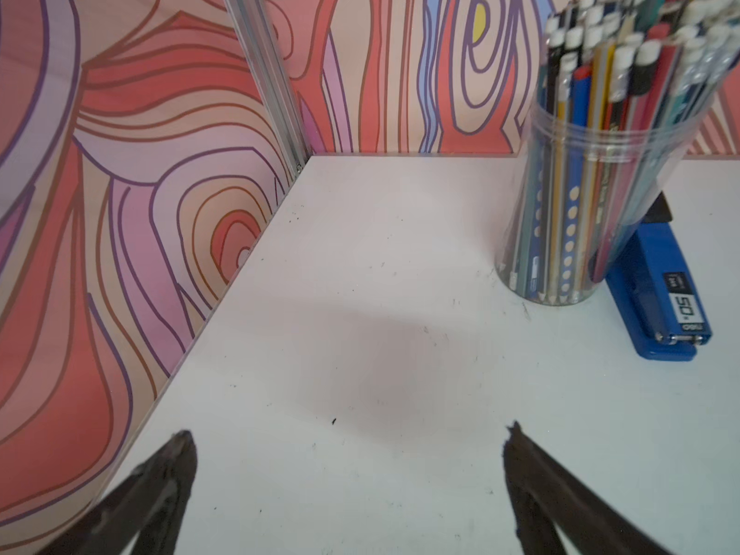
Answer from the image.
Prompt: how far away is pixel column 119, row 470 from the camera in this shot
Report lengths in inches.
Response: It's 10.0 in away.

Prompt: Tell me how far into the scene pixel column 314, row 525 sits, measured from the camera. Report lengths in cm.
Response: Looks like 21.5 cm.

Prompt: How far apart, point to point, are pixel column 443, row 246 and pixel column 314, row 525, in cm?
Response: That's roughly 25.9 cm.

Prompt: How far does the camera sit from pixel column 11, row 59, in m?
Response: 0.188 m, roughly.

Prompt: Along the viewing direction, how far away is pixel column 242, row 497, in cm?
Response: Roughly 23.0 cm from the viewpoint.

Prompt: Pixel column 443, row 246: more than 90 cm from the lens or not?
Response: no

